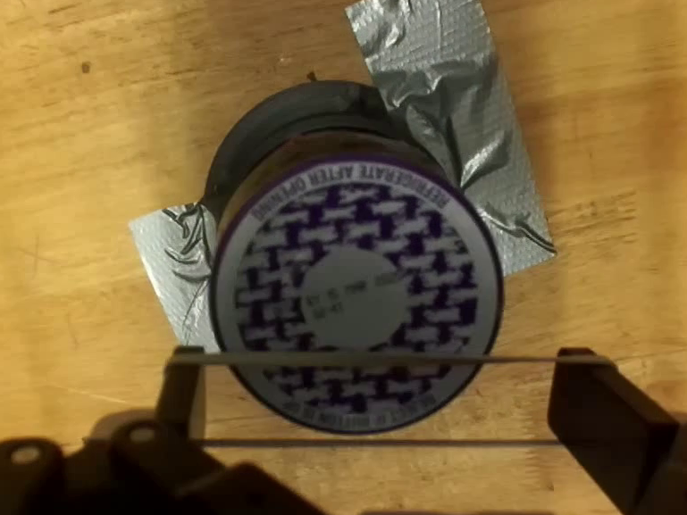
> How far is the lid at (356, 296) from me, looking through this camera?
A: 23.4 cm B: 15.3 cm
B
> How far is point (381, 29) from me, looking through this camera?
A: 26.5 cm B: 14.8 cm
A
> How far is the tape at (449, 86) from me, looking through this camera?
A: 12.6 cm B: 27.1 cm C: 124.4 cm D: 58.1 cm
B
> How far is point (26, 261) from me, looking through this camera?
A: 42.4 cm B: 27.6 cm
B
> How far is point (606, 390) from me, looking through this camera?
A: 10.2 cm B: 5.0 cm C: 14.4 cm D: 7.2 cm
C
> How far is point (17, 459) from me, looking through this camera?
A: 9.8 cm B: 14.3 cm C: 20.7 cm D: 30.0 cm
A
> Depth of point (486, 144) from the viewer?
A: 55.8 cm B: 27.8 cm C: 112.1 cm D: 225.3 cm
B
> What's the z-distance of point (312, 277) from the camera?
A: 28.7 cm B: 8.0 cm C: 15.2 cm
C
